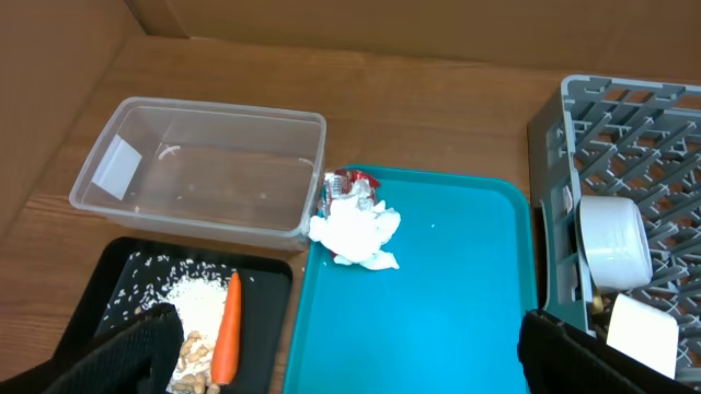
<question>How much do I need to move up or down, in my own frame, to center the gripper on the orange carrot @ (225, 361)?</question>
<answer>30.2 cm down</answer>
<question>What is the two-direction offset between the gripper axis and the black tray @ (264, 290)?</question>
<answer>12.0 cm to the left; 25.7 cm down</answer>
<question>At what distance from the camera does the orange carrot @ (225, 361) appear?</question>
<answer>43.7 cm</answer>
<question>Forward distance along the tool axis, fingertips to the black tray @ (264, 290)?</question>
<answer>31.2 cm</answer>
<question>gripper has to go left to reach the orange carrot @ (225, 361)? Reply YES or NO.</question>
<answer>YES</answer>
